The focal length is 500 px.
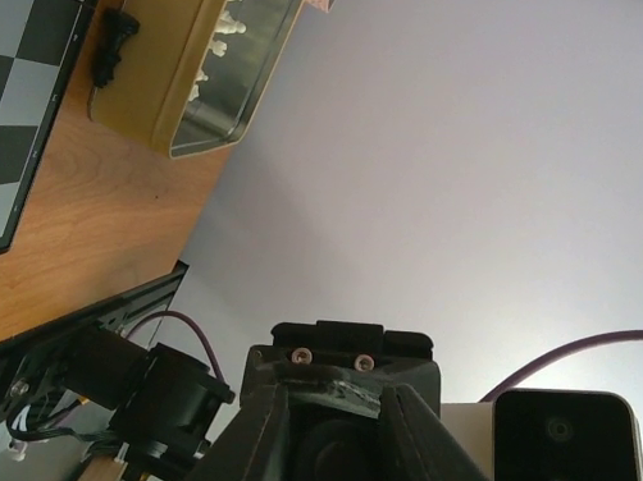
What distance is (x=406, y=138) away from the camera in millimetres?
767

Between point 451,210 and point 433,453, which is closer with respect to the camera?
point 433,453

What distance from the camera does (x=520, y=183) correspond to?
763 millimetres

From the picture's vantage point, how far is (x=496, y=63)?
0.758 metres

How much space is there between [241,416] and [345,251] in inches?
27.76

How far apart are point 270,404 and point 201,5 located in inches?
10.84

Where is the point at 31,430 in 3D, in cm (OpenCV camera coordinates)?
(-25.9, 17.0, 44.9)

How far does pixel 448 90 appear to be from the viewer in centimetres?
76.1

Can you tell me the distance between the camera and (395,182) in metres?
0.771

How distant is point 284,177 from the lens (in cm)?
77.1

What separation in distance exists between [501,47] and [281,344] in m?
0.714

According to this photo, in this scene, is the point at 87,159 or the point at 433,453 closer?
the point at 433,453

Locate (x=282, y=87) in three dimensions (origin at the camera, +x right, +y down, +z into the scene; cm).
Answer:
(-5.9, -23.4, 76.0)

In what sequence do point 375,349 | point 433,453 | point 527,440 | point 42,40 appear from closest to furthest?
point 433,453 → point 527,440 → point 375,349 → point 42,40

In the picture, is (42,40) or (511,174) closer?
(42,40)

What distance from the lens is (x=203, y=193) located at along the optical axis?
26.74 inches

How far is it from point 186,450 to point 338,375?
1.211 feet

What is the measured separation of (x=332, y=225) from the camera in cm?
77.7

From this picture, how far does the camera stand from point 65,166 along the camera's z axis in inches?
12.76

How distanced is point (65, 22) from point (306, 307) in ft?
1.970

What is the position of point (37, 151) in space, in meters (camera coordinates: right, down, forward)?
(-0.148, -0.047, 0.261)

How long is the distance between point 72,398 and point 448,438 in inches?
21.11

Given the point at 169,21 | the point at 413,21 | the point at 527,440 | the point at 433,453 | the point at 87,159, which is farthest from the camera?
the point at 413,21
